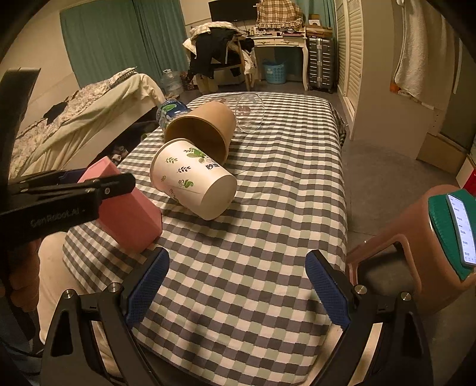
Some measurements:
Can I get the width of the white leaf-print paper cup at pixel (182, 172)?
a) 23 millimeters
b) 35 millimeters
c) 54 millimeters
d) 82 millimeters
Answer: c
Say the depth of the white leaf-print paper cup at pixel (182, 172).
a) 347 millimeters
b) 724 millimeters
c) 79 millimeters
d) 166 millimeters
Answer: d
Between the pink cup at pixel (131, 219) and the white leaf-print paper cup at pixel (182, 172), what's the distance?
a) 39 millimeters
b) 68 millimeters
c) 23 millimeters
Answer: b
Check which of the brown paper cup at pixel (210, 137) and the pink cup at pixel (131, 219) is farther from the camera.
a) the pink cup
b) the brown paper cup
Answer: b
